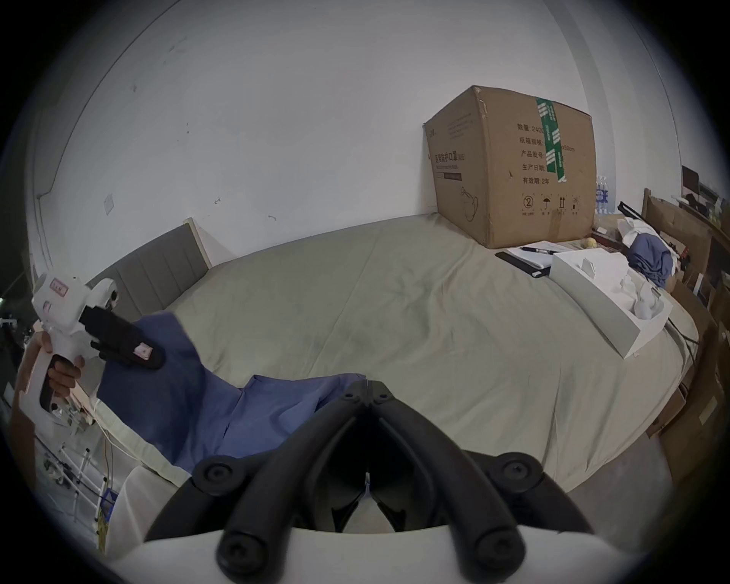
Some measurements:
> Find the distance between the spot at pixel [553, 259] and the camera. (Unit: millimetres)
368 millimetres
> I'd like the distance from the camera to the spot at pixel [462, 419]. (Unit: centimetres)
21.3 centimetres
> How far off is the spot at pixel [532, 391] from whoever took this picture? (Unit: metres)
0.208 metres
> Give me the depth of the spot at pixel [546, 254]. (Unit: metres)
0.452 metres
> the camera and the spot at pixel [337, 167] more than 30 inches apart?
Yes
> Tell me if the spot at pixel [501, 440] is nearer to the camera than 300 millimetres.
Yes
